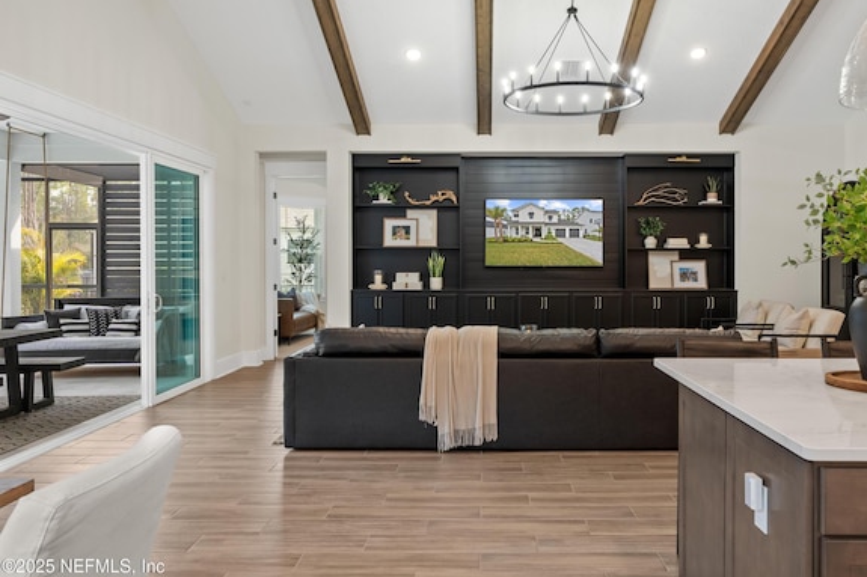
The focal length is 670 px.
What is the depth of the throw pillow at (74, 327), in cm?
828.9
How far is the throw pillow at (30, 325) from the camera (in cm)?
757.4
